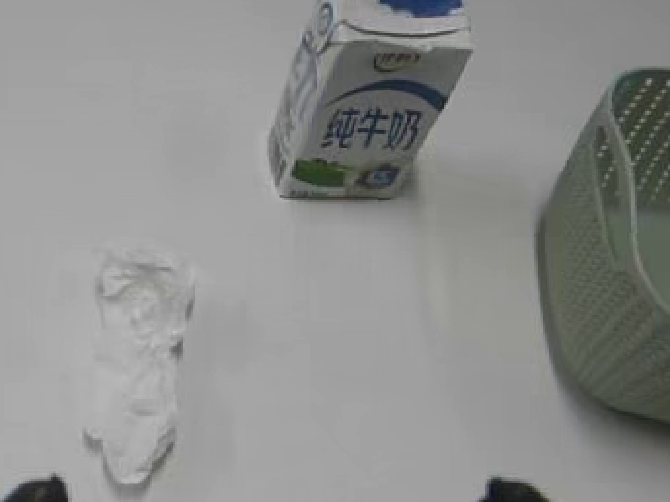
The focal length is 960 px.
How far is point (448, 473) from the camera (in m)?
0.413
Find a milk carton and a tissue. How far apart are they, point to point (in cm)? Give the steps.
Milk carton: pixel (380, 59), depth ≈ 41.1 cm
Tissue: pixel (147, 283), depth ≈ 40.3 cm
Gap in the image plane ≈ 13.8 cm
Depth gap = 41.1 - 40.3 = 0.8 cm
Distance = √(gap in the image plane² + depth gap²) = √(13.8² + 0.8²) = 13.8 cm
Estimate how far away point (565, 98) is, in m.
0.556
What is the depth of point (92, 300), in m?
0.421
